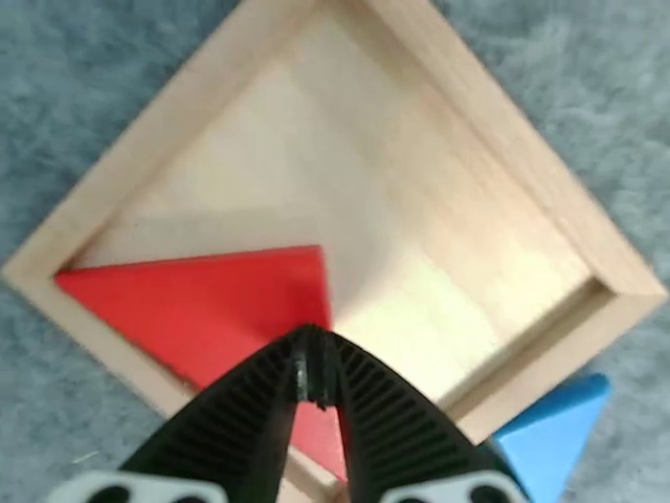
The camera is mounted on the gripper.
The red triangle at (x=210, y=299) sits 12.1 centimeters from the camera.
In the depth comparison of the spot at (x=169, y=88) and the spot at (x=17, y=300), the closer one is the spot at (x=169, y=88).
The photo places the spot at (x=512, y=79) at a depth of 11.5 centimeters.
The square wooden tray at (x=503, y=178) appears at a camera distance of 11.7 centimeters.
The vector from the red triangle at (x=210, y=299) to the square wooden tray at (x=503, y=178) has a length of 8.0 centimeters.
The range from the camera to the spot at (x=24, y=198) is 12.0 centimeters.
